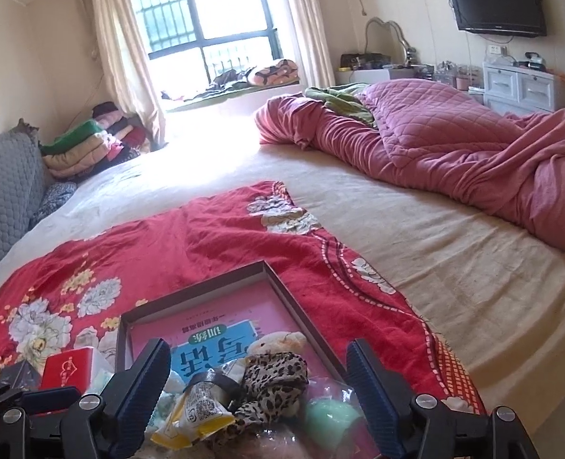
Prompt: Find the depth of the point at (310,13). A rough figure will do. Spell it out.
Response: two hundred forty-four centimetres

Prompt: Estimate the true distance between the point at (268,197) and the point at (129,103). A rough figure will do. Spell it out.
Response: two hundred thirty-four centimetres

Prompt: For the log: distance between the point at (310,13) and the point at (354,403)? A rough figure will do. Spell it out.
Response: three hundred twenty-eight centimetres

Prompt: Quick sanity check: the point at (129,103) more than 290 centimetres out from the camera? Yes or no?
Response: no

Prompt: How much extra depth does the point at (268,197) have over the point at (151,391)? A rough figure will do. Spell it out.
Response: sixty centimetres

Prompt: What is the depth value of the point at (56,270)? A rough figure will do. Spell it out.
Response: fifty-five centimetres

